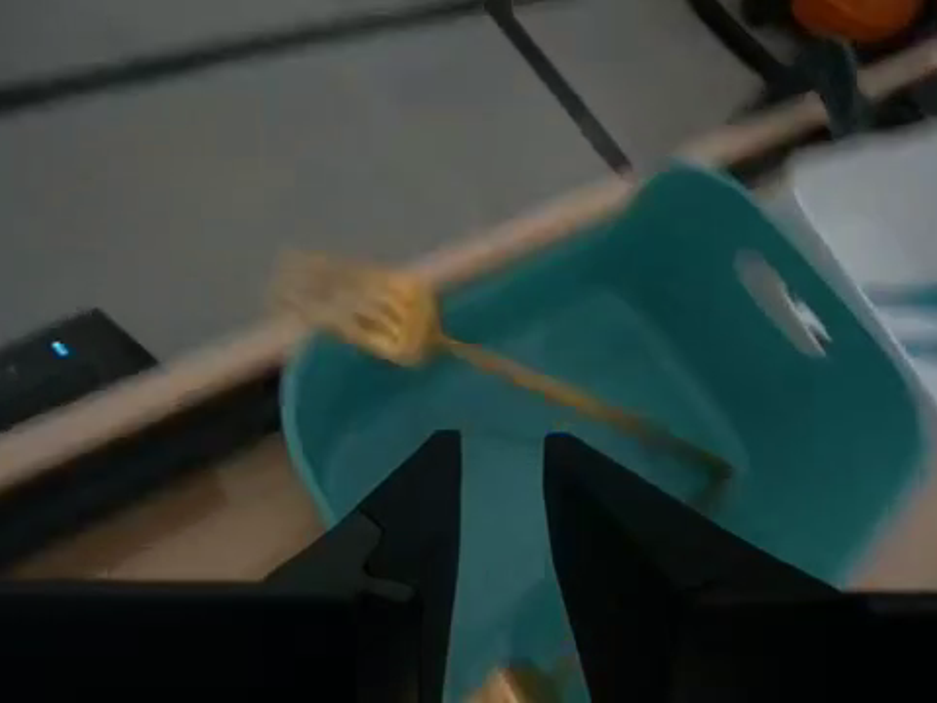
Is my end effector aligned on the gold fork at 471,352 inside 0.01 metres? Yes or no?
No

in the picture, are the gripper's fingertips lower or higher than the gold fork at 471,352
Lower

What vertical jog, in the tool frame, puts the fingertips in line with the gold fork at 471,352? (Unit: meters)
0.02 down

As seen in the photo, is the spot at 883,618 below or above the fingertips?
Below

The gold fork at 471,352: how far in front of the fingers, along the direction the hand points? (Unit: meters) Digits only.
0.12

